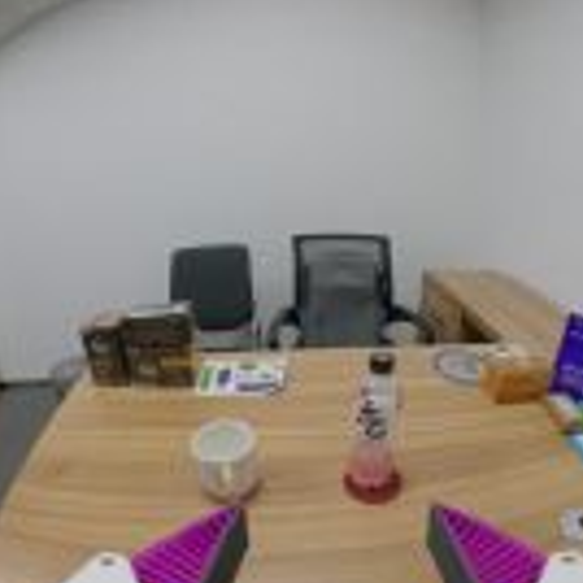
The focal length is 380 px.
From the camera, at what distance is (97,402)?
0.732 meters

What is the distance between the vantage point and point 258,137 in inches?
70.71

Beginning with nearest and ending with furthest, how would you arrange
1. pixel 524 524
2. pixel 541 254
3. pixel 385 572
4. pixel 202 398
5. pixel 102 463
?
pixel 385 572 < pixel 524 524 < pixel 102 463 < pixel 202 398 < pixel 541 254

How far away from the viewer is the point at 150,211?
6.136 ft

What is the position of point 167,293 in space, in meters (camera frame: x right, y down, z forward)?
(-0.675, -0.011, 2.004)

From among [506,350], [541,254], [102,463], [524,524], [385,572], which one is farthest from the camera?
[541,254]

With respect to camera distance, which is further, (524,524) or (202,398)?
(202,398)

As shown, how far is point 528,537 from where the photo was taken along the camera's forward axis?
1.190ft

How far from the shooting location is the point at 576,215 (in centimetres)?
115.7

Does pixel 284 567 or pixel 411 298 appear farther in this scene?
pixel 411 298

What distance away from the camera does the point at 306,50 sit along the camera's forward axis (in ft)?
5.431

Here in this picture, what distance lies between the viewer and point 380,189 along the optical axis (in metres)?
1.897

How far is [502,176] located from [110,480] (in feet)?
6.577

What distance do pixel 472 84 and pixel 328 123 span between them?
0.853 metres

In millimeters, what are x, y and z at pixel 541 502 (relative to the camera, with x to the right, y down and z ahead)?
(379, 306, 418)

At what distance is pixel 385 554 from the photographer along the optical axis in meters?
0.381

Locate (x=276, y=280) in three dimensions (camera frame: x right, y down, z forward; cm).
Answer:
(-8.2, -6.2, 202.2)

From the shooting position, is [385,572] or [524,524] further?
[524,524]

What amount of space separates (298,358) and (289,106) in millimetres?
1396

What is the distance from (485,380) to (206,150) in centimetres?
164.2

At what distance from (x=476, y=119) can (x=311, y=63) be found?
0.930 metres

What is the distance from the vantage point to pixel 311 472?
53.6cm

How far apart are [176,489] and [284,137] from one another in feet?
5.528
